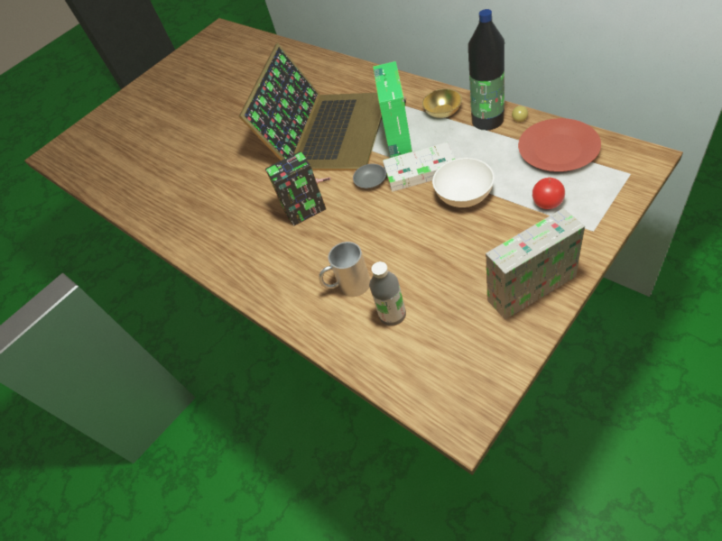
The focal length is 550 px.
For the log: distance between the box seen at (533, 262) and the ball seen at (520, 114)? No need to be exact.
2 ft.

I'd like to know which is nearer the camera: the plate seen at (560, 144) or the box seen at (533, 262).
The box.

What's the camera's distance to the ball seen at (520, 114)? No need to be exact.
5 ft.

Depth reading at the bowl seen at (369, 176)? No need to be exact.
5 ft.

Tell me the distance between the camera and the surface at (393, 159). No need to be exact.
5 ft.

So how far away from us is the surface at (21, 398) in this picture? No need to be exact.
8 ft.

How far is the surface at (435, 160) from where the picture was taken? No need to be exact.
5 ft.

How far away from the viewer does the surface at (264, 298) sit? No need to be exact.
4 ft.

